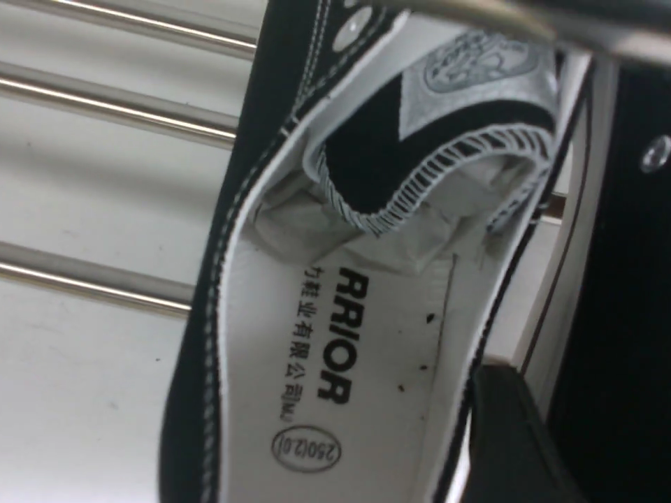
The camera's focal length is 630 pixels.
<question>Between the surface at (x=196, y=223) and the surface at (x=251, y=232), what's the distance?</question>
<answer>It's about 10.7 cm.</answer>
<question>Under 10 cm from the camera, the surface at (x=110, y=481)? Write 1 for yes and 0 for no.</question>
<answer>0</answer>
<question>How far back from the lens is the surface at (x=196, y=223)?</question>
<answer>That's 26.6 cm.</answer>
